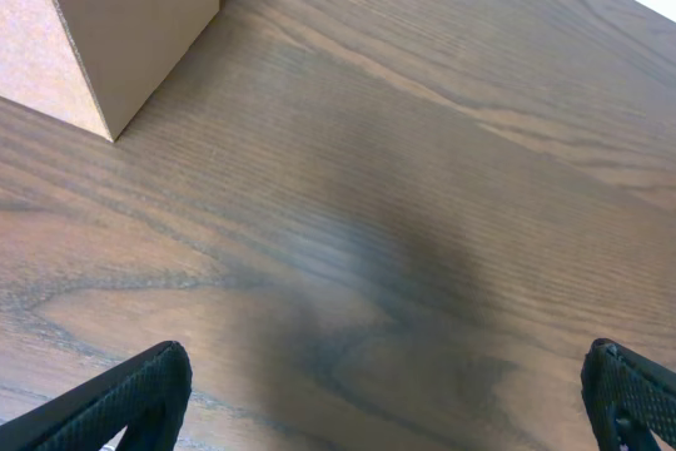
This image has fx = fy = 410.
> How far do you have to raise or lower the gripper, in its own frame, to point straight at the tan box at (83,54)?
6.5 cm up
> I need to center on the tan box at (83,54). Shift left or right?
left
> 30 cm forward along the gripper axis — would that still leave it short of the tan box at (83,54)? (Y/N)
N
